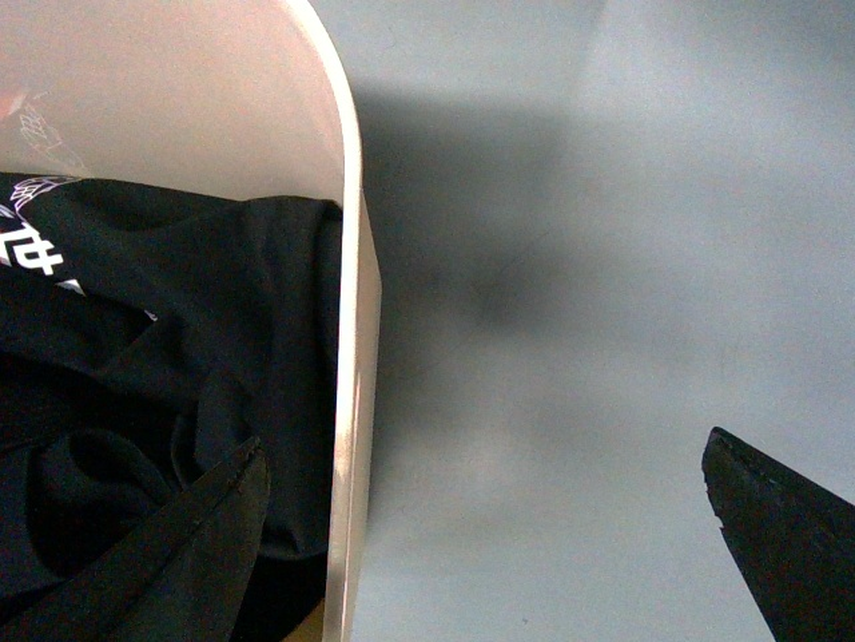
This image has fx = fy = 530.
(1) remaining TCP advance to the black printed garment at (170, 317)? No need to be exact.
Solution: 152 millimeters
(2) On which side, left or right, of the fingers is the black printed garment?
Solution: left
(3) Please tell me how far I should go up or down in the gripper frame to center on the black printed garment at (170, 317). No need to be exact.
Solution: down by 57 millimeters
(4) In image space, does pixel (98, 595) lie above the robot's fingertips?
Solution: no
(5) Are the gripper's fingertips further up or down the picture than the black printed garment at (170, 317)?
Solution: down
